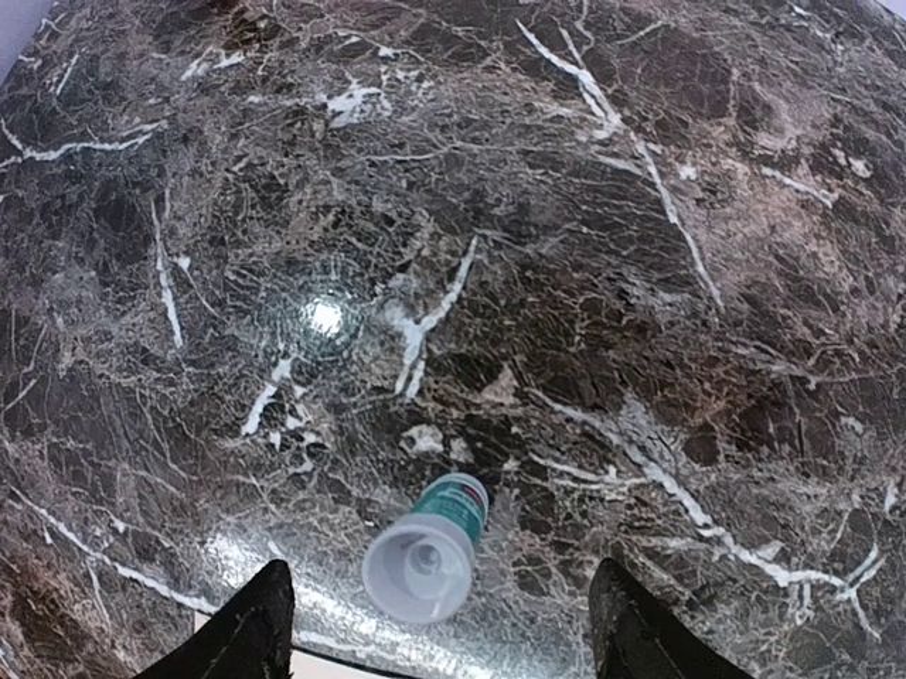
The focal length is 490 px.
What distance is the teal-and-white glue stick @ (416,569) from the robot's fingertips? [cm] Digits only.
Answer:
0.7
